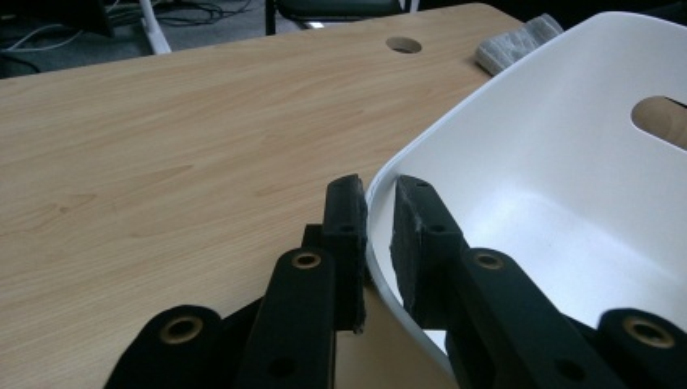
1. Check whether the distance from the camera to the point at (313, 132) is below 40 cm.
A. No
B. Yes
B. Yes
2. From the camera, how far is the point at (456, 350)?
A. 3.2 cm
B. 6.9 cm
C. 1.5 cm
B. 6.9 cm
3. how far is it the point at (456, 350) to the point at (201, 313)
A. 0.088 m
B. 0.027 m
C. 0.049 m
C. 0.049 m
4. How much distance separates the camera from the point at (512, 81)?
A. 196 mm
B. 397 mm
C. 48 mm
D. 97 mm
A. 196 mm
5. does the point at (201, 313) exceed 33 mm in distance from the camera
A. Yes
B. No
A. Yes
